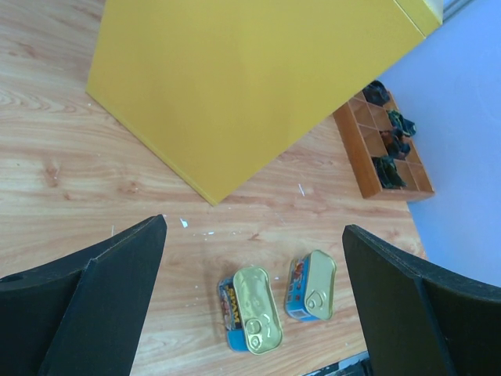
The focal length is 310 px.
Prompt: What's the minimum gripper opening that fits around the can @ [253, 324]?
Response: Roughly 68 mm

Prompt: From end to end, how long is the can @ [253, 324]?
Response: Roughly 99 mm

